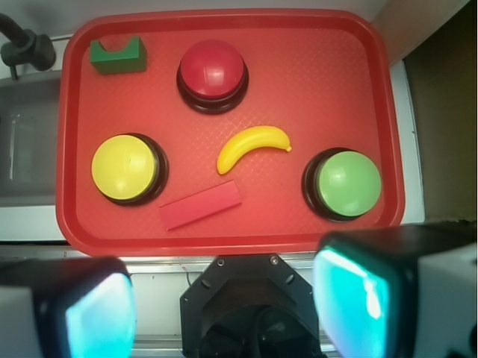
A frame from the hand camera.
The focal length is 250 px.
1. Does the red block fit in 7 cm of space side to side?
yes
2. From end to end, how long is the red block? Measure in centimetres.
9.0
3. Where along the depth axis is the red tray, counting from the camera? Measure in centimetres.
28.5
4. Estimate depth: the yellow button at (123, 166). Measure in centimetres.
25.4
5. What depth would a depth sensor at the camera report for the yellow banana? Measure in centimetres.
27.6
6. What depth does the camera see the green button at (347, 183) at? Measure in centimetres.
25.7
